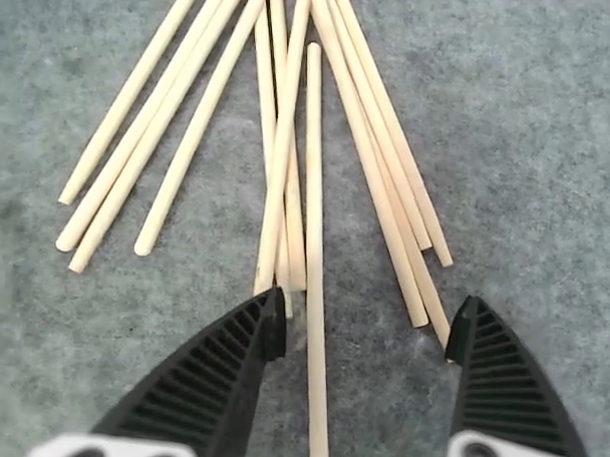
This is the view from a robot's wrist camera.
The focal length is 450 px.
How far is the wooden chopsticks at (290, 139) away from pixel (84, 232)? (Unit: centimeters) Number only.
8.0
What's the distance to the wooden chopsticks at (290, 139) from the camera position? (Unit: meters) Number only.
0.170
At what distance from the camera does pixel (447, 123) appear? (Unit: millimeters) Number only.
181
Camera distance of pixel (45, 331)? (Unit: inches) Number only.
6.0
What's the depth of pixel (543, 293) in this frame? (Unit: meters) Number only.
0.163
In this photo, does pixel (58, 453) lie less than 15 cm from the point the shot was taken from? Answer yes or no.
yes
